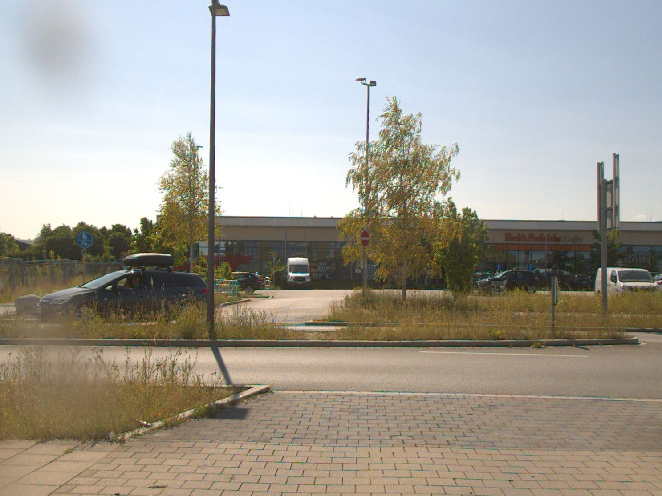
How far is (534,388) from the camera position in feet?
31.6

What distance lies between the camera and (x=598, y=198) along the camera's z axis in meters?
22.3

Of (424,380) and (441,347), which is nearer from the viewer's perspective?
(424,380)

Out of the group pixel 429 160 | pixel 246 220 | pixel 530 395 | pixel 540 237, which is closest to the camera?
pixel 530 395

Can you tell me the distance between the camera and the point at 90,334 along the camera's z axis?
14316 millimetres

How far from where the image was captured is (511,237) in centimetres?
7525

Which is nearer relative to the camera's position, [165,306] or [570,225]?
[165,306]

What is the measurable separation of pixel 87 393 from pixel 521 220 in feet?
220

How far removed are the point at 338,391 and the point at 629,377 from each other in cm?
450

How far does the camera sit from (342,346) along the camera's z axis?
1367cm

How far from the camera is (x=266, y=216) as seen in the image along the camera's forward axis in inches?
2732

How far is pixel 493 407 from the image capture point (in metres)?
8.27

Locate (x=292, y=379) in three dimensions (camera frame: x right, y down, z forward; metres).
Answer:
(-0.55, 1.78, 10.21)

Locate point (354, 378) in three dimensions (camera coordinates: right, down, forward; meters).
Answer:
(0.33, 1.79, 10.35)

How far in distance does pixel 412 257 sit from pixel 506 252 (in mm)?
49421

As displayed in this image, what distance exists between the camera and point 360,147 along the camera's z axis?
2924cm

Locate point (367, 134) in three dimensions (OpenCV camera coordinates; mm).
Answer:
(1751, -5274, 35060)

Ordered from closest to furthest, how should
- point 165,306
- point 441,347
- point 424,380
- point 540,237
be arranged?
point 424,380, point 441,347, point 165,306, point 540,237

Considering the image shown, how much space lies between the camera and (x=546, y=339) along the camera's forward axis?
14.6 metres

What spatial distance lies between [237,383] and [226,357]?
8.15 ft

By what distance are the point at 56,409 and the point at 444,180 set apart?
2352 centimetres

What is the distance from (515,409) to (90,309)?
12.2 meters

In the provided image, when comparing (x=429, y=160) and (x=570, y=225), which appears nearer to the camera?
(x=429, y=160)
